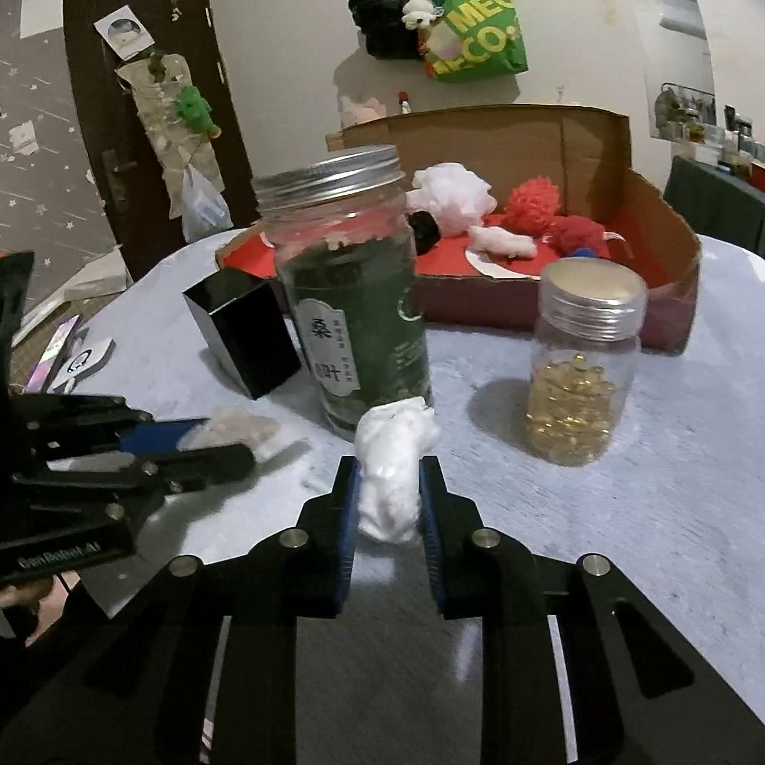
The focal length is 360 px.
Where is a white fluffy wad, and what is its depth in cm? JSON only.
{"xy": [396, 434], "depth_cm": 11.9}
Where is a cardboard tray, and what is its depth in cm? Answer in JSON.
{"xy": [580, 147], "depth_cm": 30.4}
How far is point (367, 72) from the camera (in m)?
1.046
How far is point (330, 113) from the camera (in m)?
1.219
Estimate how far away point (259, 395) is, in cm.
21.8
